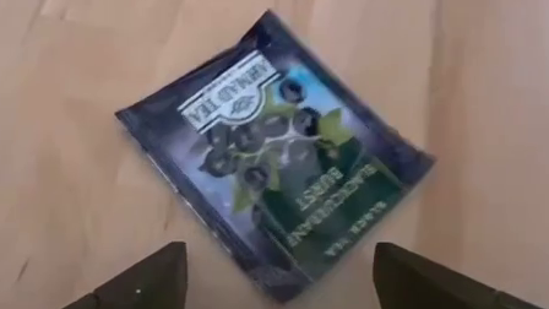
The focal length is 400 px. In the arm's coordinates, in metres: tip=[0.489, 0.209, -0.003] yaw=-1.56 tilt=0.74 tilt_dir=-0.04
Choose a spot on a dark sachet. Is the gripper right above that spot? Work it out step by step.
Dark sachet: at (271, 201)
Spot straight below the gripper: (285, 260)
Error right in the picture ~ -0.004 m
Error up in the picture ~ 0.017 m
Picture right, in the arm's axes = (cos(yaw), sin(yaw)) = (cos(-1.56), sin(-1.56)) = (0.011, -1.000)
Picture up, in the arm's axes = (-sin(yaw), cos(yaw)) = (1.000, 0.011)
Move = error right * picture right + error up * picture up = -0.004 * (0.011, -1.000) + 0.017 * (1.000, 0.011) = (0.017, 0.004) m
Goal = tip + move = (0.489, 0.209) + (0.017, 0.004) = (0.506, 0.213) m
Length of the move = sqrt(0.017**2 + 0.004**2) = 0.017 m
Lined up (within 0.02 m)? 0.017 < 0.02, so yes
